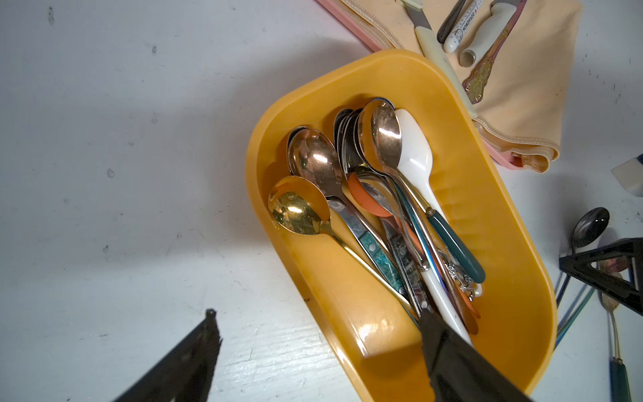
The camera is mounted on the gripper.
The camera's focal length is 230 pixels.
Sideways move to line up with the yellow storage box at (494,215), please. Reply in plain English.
Looks like 14.1 centimetres right.
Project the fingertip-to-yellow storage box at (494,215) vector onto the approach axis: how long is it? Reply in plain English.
9.3 centimetres more.
